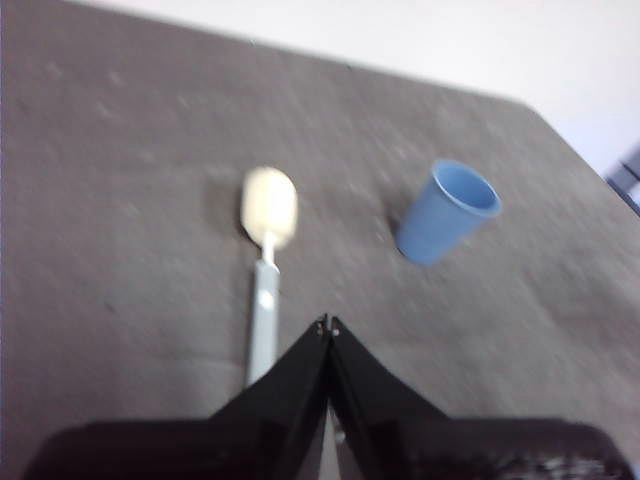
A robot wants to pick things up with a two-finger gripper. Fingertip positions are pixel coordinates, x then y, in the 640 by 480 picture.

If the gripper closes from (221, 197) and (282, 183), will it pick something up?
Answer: No

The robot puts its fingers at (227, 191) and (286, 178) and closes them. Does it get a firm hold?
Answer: No

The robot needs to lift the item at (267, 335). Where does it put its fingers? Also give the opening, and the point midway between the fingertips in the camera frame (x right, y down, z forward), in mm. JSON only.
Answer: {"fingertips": [[224, 214], [308, 232]], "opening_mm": 89, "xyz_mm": [-61, -17, 464]}

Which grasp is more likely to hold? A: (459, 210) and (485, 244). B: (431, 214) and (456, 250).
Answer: A

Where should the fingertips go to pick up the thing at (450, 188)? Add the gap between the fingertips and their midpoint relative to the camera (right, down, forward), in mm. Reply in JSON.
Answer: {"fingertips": [[419, 179], [486, 229]], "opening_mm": 90, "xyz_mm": [137, -40, 500]}

